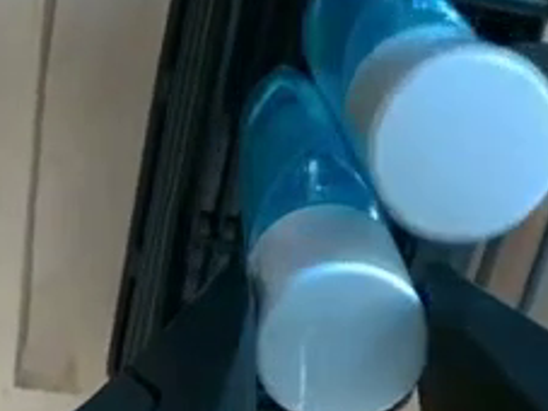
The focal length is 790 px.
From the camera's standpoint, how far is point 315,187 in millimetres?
111

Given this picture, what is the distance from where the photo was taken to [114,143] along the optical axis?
18.9 cm

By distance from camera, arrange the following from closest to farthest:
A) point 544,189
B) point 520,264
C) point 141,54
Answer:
1. point 544,189
2. point 520,264
3. point 141,54

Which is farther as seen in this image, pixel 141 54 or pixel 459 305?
pixel 141 54

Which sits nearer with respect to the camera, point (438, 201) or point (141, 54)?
point (438, 201)

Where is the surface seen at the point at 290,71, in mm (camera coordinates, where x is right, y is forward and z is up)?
(4, 165, 29)

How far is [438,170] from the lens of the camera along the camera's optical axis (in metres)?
0.085

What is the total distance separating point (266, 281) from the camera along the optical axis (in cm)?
9.6

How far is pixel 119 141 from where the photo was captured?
0.620 ft

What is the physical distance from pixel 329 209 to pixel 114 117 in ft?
0.317

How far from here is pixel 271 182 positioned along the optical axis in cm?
11.7

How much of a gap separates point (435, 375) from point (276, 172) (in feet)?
0.136

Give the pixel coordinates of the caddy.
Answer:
(228,35)

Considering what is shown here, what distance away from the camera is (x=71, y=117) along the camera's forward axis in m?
0.186

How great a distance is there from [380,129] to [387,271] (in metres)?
0.018

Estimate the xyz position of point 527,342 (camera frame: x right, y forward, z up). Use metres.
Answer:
(0.026, 0.081, -0.014)

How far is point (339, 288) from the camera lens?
0.299 ft

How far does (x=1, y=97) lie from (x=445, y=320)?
131 mm
